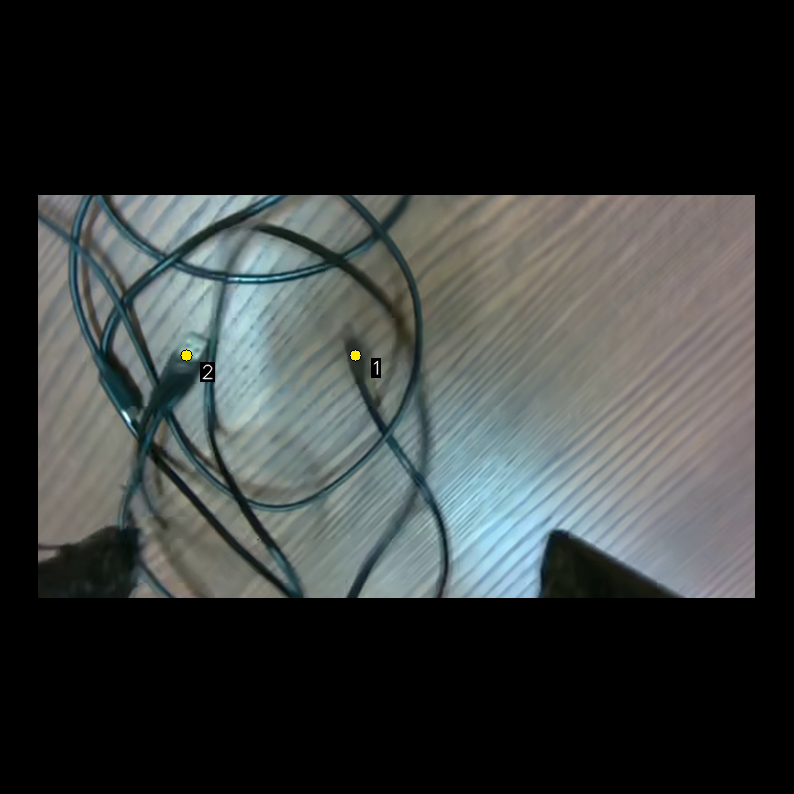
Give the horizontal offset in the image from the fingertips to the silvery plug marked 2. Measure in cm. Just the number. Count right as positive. -9.0
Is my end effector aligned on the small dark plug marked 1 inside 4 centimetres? Yes
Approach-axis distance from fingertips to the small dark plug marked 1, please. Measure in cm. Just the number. 17.0
